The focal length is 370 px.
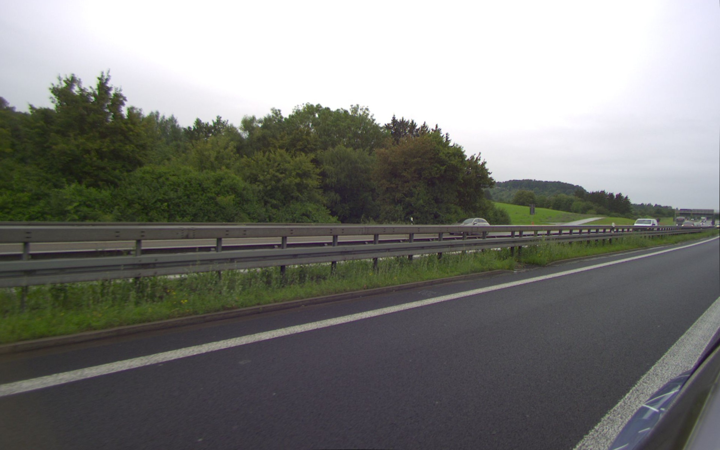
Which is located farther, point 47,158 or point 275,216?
point 275,216

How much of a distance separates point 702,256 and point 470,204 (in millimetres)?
26424

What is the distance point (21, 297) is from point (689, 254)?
2422cm

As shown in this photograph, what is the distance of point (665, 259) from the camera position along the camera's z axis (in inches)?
605

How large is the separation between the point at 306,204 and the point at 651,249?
2124 centimetres

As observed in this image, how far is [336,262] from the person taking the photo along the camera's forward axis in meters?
8.43

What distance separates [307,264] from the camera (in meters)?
8.58

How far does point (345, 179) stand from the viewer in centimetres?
4382

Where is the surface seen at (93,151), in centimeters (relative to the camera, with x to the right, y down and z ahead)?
(-1603, -407, 2277)

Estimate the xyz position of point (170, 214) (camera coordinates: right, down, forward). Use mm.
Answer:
(-10828, -353, 21777)

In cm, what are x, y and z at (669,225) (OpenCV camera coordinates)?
(2858, 45, 3380)

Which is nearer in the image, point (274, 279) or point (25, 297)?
point (25, 297)

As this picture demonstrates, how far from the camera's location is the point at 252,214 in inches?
970

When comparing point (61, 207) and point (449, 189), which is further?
point (449, 189)

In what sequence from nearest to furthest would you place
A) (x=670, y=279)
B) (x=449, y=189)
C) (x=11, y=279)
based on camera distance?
(x=11, y=279) < (x=670, y=279) < (x=449, y=189)

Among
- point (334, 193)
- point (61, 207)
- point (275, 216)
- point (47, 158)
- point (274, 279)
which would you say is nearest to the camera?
point (274, 279)

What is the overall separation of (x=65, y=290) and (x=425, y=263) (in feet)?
24.4

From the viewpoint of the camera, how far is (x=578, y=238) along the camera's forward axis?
56.8 ft

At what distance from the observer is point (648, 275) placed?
10.5m

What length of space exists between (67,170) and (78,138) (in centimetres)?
175

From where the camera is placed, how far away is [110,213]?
64.4ft

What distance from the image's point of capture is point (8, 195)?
17.7 m

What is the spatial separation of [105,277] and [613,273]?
12.3m
